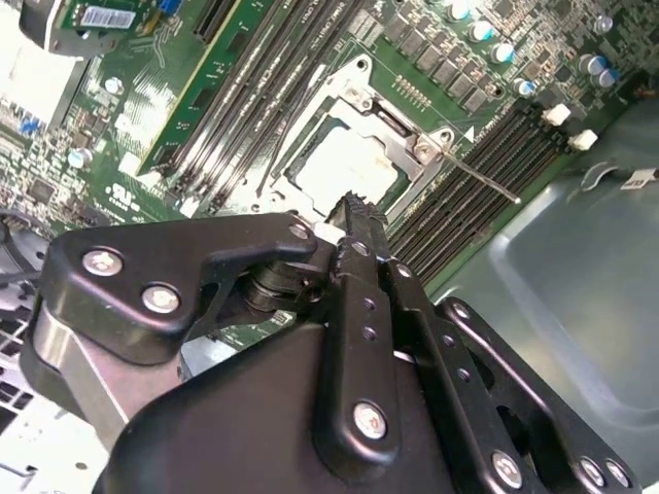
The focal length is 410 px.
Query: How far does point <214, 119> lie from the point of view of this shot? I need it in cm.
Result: 20.6 cm.
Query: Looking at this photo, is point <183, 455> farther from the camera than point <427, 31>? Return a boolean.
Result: False
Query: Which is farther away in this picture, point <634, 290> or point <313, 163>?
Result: Point <313, 163>.
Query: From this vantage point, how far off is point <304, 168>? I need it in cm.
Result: 21.3 cm.
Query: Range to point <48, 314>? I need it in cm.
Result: 6.8 cm.
